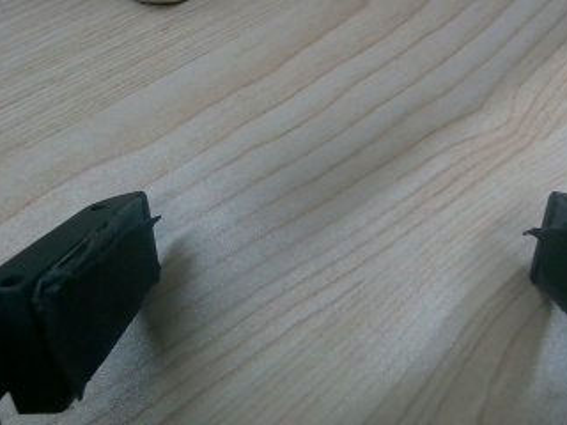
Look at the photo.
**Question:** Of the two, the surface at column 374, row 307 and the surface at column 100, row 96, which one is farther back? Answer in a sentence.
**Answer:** Depth comparison of the surface at column 374, row 307 and the surface at column 100, row 96: the farther is the surface at column 100, row 96.

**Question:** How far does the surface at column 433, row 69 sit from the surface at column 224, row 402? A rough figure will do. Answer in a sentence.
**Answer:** The vector from the surface at column 224, row 402 to the surface at column 433, row 69 has a length of 12 cm.

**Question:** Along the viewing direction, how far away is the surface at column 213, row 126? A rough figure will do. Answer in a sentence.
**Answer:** The image puts the surface at column 213, row 126 at a depth of 12 cm.

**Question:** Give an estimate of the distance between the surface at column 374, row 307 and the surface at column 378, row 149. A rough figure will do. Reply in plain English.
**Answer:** Straight-line distance, the surface at column 374, row 307 to the surface at column 378, row 149: 5 cm.

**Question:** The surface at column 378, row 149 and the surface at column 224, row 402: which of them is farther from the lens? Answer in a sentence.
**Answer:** Seen from the camera, of the surface at column 378, row 149 and the surface at column 224, row 402 the further one is the surface at column 378, row 149.

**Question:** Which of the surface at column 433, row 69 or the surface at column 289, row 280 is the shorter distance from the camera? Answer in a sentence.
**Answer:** Between the surface at column 433, row 69 and the surface at column 289, row 280, the one closer to the camera is the surface at column 289, row 280.

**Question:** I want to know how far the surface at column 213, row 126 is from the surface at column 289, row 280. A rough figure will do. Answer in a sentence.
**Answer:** From the surface at column 213, row 126 to the surface at column 289, row 280 it is 5 cm.

